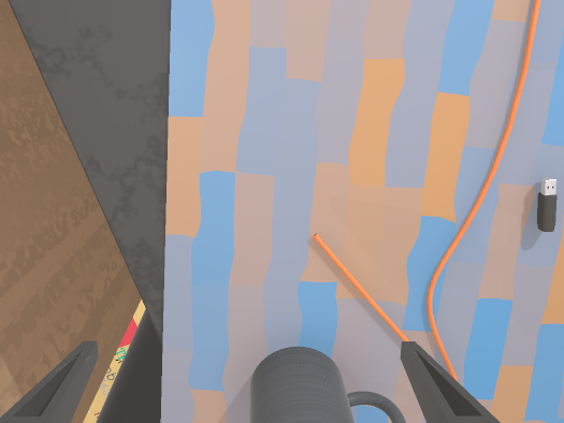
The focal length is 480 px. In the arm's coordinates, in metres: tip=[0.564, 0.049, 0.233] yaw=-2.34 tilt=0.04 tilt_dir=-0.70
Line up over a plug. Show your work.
Plug: pixel (547, 205)
Going straight down, the gripper lands at: (252, 160)
Gap right in the picture ≈ 0.222 m
Gap up in the picture ≈ -0.029 m
Picture right, in the arm's axes = (cos(yaw), sin(yaw)) = (cos(-2.34), sin(-2.34)) = (-0.696, -0.718)
Picture up, in the arm's axes = (-sin(yaw), cos(yaw)) = (0.718, -0.696)
Move = gap right · picture right + gap up · picture up = 0.222 · (-0.696, -0.718) + (-0.029) · (0.718, -0.696) = (-0.175, -0.139) m
New position = tip + move = (0.564, 0.049) + (-0.175, -0.139) = (0.389, -0.090) m
Distance to move = √((-0.175)² + (-0.139)²) = 0.223 m
Already lined up (within 0.02 m)? 0.223 ≥ 0.02, so no
